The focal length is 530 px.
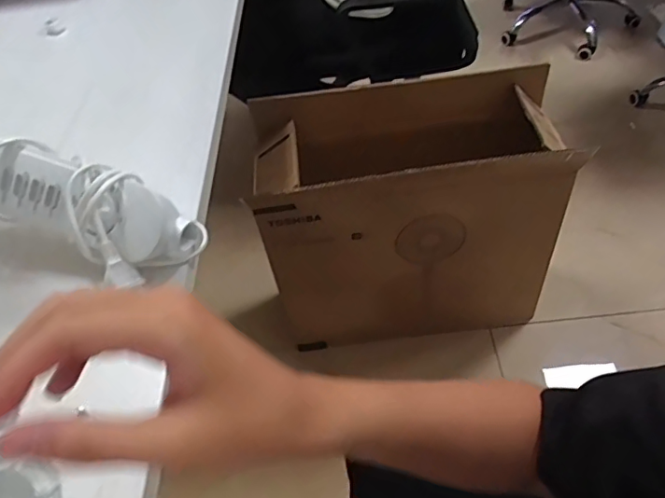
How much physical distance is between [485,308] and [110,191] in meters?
0.938

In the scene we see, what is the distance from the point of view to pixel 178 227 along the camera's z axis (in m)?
0.511

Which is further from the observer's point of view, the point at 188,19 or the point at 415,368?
the point at 415,368

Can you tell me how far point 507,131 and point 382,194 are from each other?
0.353 metres

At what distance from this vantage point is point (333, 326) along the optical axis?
1.240 meters

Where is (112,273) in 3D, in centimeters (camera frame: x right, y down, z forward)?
(-20.2, 2.3, 50.3)

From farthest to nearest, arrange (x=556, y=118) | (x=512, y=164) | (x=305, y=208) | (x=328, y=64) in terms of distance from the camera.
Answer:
(x=556, y=118)
(x=328, y=64)
(x=305, y=208)
(x=512, y=164)

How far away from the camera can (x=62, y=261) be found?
559mm

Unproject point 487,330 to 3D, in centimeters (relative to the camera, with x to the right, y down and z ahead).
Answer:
(37.6, 19.9, 125.5)

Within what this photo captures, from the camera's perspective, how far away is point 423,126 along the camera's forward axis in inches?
43.99

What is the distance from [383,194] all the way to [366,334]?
0.480 metres

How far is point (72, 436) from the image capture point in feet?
0.697

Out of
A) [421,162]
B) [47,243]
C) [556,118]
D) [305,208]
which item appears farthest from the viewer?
[556,118]

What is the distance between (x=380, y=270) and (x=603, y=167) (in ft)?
2.255

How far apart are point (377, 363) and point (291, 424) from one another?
3.595 feet

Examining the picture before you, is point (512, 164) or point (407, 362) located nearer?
point (512, 164)

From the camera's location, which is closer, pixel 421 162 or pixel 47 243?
pixel 47 243

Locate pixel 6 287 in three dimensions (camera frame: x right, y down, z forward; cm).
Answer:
(-31.9, 3.8, 54.4)

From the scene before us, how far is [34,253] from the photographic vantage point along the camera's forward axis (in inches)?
22.42

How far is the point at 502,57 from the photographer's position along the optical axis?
2.259 m

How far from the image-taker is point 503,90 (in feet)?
3.164

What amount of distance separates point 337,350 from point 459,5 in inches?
33.54

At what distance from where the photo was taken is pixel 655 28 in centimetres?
187.4
